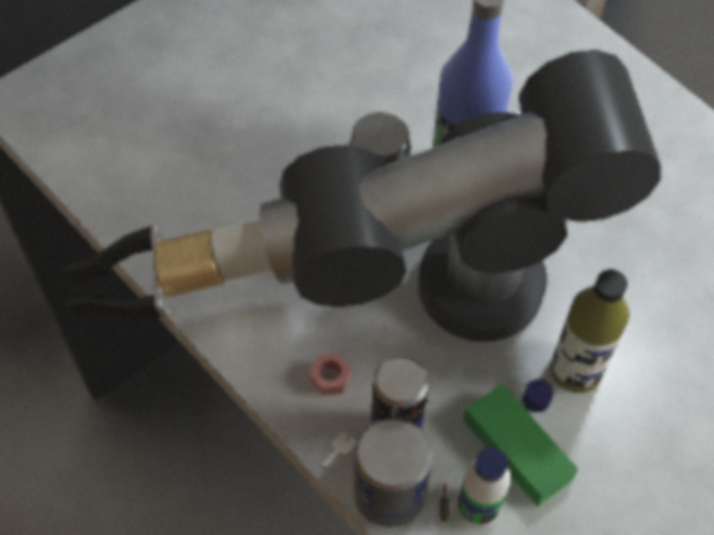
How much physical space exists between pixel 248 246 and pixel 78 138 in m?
0.383

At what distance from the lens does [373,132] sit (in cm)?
119.1

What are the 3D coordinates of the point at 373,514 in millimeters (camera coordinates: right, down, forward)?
(16, 243, 1072)

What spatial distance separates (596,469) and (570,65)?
0.412 meters

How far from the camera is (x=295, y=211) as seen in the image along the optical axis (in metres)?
1.058

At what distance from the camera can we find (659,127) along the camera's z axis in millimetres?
1375

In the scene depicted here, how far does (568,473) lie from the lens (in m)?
1.096

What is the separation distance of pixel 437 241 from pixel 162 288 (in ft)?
1.051

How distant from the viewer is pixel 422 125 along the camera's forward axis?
1.371 meters

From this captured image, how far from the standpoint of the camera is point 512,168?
1.014m

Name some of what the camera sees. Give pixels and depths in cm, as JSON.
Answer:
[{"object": "block", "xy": [521, 443], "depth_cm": 111.3}, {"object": "can", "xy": [398, 389], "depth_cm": 103.0}, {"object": "bottle", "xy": [482, 488], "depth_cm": 101.3}]

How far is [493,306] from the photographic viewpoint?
3.919ft

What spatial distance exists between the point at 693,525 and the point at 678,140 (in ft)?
1.636

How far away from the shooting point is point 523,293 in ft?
3.949

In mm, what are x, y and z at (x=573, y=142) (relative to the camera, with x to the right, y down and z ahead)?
(191, -109, 981)
